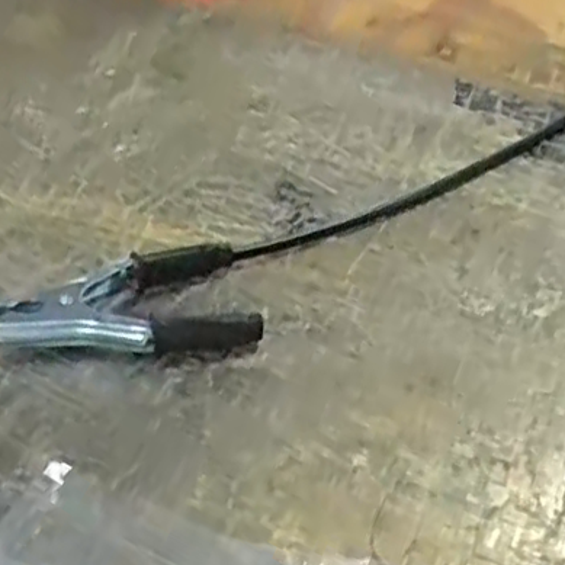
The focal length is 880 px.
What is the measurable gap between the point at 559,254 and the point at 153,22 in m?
0.451

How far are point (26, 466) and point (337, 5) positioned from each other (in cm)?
66.8

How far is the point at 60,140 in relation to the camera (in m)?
0.651

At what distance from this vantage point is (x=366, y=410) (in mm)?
463

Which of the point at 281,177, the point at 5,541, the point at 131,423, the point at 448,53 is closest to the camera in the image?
the point at 5,541

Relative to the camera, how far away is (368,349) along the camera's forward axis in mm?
499

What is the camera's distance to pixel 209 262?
0.540 m

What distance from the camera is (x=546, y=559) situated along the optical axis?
0.393 meters

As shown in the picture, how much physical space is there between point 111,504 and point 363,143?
1.246ft

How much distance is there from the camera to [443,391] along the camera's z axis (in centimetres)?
47.8

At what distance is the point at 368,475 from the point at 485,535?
0.064 metres

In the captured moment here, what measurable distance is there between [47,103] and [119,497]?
1.248 feet

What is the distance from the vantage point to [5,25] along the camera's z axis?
792 mm

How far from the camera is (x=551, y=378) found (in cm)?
48.0

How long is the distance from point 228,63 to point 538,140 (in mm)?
279

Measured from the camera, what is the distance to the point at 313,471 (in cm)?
43.1

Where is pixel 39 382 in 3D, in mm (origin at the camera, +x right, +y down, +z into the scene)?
(-127, 53, 465)

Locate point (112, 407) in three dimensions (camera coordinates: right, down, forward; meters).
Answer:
(-0.088, 0.065, 0.457)

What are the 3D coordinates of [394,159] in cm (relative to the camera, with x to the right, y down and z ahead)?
(8.4, -9.3, 66.2)

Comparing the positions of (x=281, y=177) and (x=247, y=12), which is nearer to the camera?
(x=281, y=177)

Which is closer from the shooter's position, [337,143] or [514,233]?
[514,233]

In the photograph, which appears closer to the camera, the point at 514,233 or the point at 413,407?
the point at 413,407

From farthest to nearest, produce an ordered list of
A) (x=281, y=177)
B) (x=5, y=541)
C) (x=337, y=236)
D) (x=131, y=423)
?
(x=281, y=177), (x=337, y=236), (x=131, y=423), (x=5, y=541)
